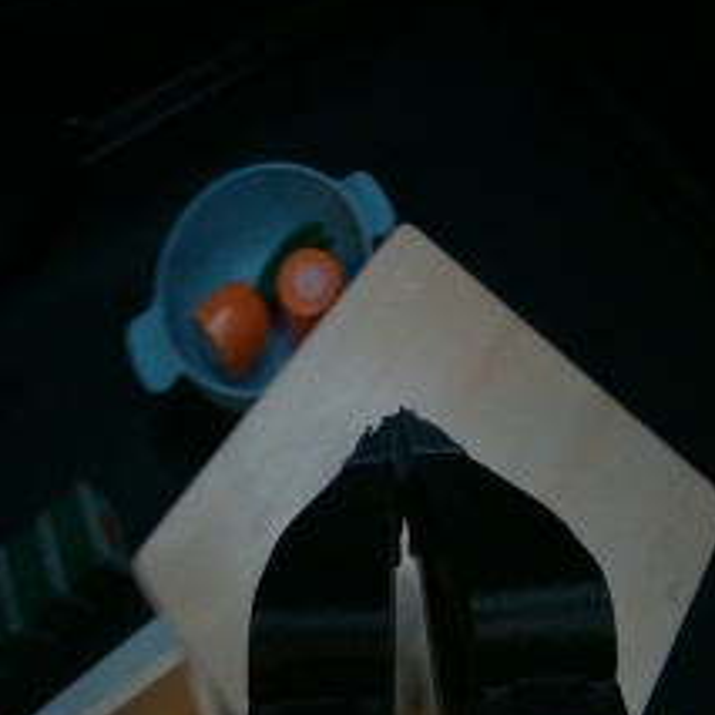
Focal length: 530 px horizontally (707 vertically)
Question: Need depth of the surface at (109, 330) from the camera.
Answer: 0.356 m

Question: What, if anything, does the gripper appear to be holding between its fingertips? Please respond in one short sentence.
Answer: The gripper does not appear to be holding anything.

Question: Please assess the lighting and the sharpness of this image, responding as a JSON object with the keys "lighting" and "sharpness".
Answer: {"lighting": "dim", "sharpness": "somewhat blurry"}

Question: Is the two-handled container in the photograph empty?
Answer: No, it is not.

Question: How much larger is the depth of the surface at (226, 303) than that of the surface at (468, 471)?
Answer: 0.202 m

Question: closer to camera: the flat tan square seen at (548, 458) or the blue bowl seen at (196, 240)?
Answer: The flat tan square

